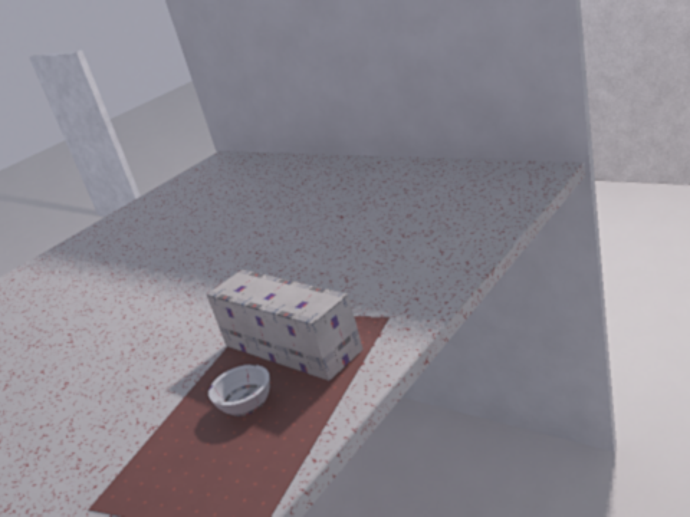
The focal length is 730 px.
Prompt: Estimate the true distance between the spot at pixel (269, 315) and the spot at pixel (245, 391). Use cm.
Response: 10.4 cm

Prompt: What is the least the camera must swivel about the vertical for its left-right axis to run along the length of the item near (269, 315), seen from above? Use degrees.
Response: 40°

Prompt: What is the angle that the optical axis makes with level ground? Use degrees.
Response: 27°

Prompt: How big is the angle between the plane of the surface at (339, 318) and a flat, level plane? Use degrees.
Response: 90°

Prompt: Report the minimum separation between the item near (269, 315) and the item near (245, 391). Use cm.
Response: 4.1 cm

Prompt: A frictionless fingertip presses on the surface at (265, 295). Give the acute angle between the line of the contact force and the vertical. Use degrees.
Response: 0°

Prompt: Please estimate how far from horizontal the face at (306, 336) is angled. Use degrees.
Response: 90°

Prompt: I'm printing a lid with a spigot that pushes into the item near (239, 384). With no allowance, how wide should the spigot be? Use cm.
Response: 6.8 cm

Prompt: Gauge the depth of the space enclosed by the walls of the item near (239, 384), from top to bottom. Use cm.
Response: 2.6 cm

